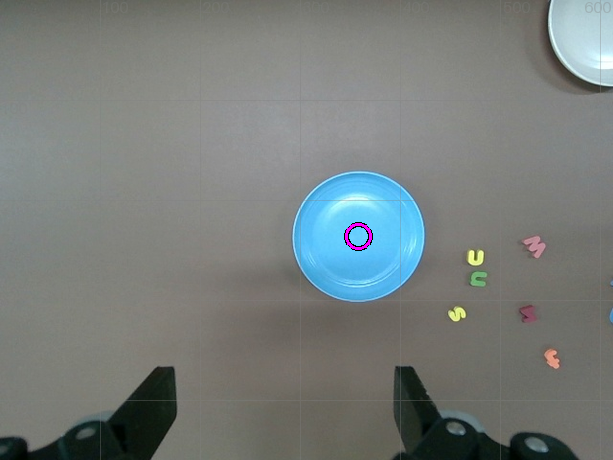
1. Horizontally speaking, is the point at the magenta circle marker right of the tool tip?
yep
